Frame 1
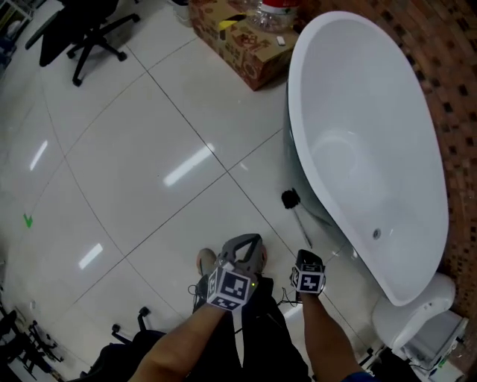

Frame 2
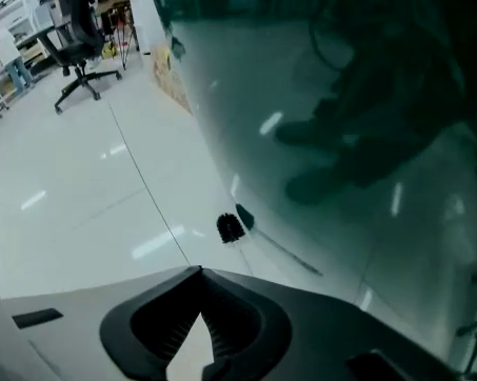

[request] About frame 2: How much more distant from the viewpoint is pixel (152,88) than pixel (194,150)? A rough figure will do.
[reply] 27 cm
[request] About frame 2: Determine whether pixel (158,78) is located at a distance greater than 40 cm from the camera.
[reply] yes
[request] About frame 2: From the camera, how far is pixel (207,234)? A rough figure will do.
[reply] 51 cm
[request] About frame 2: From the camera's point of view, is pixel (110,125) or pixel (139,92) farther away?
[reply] pixel (139,92)
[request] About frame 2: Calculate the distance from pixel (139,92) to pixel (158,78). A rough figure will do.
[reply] 18 cm
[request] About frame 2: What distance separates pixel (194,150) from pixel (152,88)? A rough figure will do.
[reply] 77 cm
